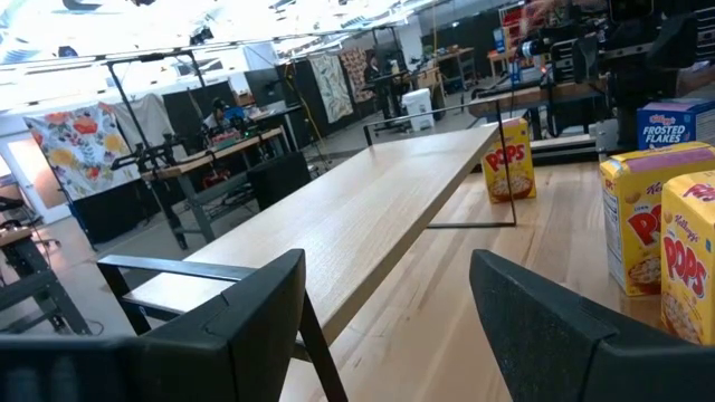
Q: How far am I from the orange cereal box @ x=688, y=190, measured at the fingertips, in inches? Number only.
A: 9.3
